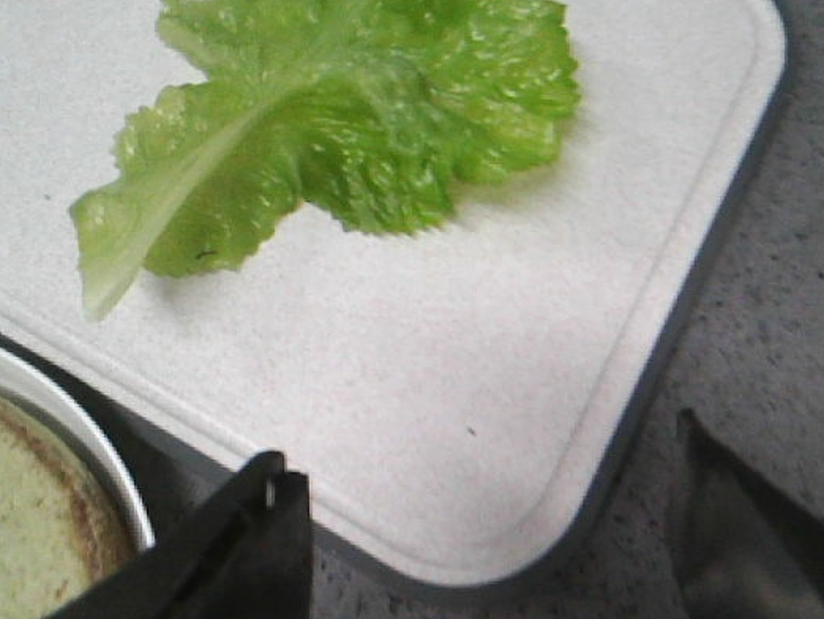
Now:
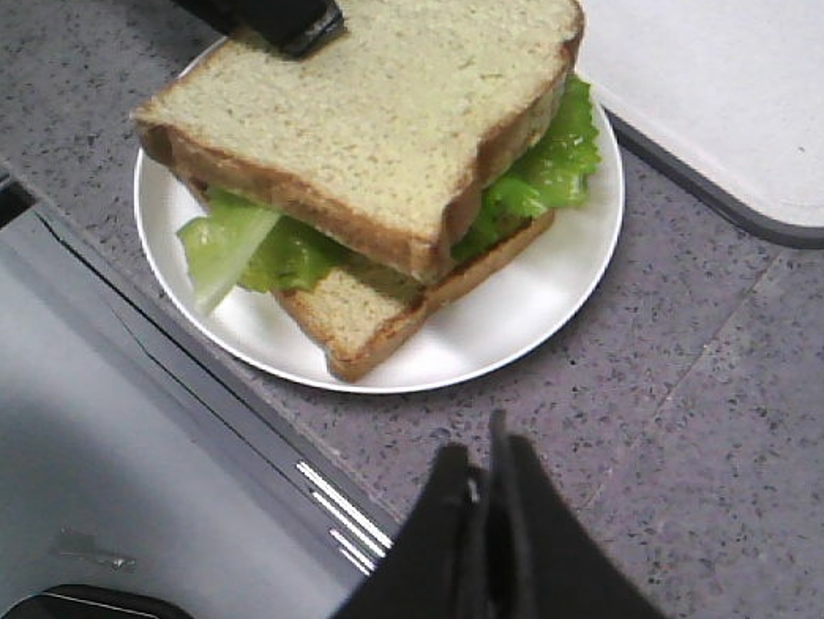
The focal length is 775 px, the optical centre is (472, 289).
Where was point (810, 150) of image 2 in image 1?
[485, 429]
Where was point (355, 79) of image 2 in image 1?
out of view
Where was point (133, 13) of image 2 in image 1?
out of view
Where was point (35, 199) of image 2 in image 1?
out of view
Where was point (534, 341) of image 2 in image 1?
out of view
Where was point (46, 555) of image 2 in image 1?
out of view
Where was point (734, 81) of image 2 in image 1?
[366, 326]
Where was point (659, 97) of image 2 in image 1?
[250, 387]
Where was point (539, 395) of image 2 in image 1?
out of view
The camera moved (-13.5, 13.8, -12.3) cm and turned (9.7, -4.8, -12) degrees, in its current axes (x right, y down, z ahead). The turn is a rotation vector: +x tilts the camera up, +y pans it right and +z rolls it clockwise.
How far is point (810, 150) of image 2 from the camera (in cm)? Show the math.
Match in image 1: (485, 429)
Lens distortion: small
Corrected for the turn = (485, 429) rotated by (-9.7, 4.8, 12) degrees = (507, 577)
Disparity in y = 577 − 150 = 427 px
Pixels from centre = 577 − 289 = 288 px
Depth = (focal length × move down − pixels from centre × move ahead) ÷ disparity = (775 × 13.8 − 288 × (-12.3)) ÷ 427 = (10695 − (-3542.4)) ÷ 427 = 14237.4 ÷ 427 = 33.3 cm
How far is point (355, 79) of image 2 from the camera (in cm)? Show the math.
Match in image 1: out of view, so can't triangulate
Depth ≈ 26.0 cm
